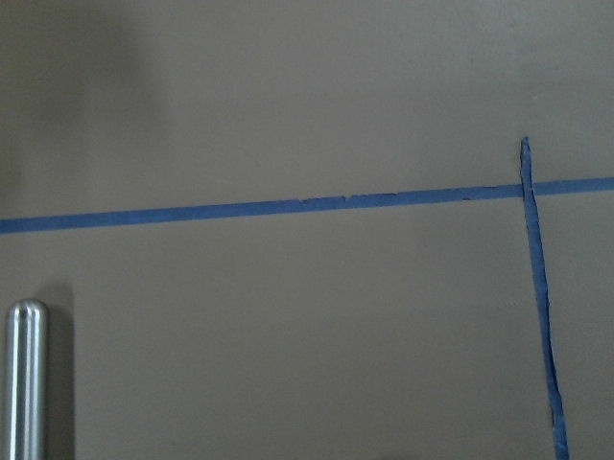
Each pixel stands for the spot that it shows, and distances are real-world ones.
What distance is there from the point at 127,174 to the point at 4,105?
9.8 cm

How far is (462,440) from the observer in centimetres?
30.0

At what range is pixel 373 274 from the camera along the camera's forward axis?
0.309 metres

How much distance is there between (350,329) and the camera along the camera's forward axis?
0.998 ft

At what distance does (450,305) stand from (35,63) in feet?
1.099

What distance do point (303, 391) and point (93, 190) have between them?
197mm

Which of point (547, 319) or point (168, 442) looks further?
point (547, 319)

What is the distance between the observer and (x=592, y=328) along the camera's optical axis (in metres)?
0.314

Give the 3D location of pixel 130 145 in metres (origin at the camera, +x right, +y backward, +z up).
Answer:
(-0.122, -0.309, 0.061)

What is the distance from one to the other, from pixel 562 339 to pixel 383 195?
0.529 feet

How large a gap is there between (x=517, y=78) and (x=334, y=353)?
24.2 centimetres

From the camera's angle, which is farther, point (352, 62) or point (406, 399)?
point (352, 62)

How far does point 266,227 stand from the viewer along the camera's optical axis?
0.309m

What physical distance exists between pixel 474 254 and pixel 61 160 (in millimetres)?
293

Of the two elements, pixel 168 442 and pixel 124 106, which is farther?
pixel 124 106

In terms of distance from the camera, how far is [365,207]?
0.314m

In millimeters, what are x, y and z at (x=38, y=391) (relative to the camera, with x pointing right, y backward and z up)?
(-166, -274, -98)

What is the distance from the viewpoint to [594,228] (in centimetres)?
32.3

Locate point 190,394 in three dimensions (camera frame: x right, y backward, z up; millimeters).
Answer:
(-77, -293, -106)

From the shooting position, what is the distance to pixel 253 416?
0.294m

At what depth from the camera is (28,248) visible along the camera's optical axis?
0.974 ft
